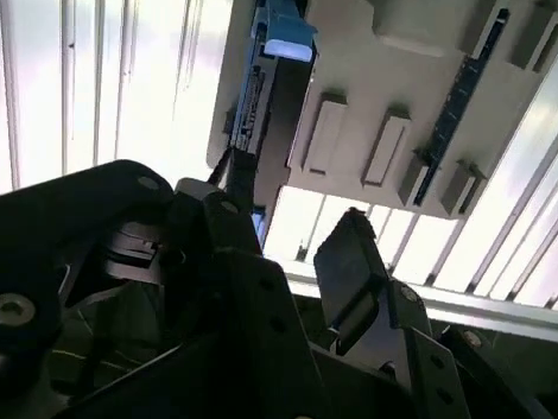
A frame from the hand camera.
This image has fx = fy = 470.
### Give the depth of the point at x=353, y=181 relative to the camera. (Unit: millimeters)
roughly 361mm

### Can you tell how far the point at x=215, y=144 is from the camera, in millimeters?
roughly 348mm

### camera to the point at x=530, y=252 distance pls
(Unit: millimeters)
roughly 409mm

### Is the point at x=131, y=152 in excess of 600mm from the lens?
no

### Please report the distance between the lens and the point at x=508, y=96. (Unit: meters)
roughly 0.333m

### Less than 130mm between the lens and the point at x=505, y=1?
no

